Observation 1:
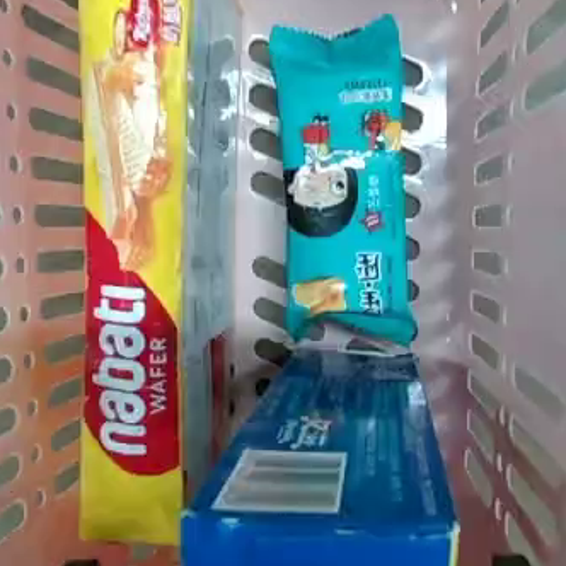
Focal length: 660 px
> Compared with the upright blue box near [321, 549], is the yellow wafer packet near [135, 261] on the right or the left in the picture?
left
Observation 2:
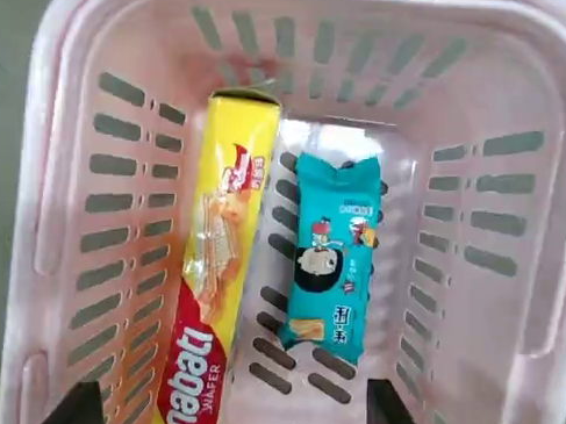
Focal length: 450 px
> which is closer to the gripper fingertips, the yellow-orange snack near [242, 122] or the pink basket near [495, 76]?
the yellow-orange snack
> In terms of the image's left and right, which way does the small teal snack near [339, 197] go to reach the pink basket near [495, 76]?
right
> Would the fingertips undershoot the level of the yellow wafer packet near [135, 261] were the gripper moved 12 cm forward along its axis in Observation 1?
no
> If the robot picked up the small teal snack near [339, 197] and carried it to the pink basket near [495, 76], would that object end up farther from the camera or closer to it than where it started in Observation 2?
closer
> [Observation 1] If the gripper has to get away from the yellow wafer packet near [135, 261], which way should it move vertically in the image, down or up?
down
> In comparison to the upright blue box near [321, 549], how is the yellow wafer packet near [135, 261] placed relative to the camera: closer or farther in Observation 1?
farther
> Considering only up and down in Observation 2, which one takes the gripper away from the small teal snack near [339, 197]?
down
